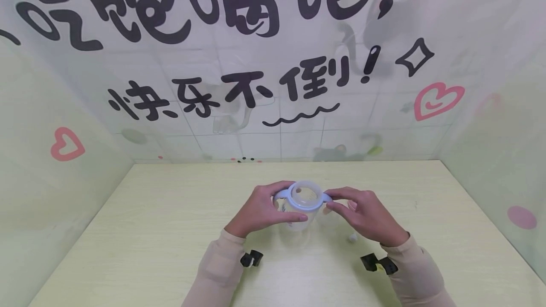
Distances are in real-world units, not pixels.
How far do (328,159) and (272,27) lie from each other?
436 mm

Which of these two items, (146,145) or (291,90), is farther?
(146,145)

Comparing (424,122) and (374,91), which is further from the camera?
(424,122)

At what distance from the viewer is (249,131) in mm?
563

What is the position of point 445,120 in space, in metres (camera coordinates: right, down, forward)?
(0.449, -0.094, 0.553)

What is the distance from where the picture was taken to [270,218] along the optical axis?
1.180 ft

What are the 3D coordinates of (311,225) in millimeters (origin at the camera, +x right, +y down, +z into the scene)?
(76, 202, 503)

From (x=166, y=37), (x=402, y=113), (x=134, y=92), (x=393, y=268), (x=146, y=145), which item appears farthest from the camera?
(x=146, y=145)

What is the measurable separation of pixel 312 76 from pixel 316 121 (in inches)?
5.55

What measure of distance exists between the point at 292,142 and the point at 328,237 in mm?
293

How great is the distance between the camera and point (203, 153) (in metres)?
0.64

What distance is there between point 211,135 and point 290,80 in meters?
0.28

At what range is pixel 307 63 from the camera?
420mm

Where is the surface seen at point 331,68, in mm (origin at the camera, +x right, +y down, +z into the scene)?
(111, -202, 445)

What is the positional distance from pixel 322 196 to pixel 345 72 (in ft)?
1.00

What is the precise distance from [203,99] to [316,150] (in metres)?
0.36

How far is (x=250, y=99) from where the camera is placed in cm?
48.6

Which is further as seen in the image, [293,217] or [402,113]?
[402,113]

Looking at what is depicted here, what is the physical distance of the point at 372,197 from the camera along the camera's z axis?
0.34 m

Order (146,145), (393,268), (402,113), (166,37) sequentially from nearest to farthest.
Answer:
(393,268) → (166,37) → (402,113) → (146,145)

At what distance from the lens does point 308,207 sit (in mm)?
359

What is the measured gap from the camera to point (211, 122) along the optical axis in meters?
0.54

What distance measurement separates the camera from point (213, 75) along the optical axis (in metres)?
0.44
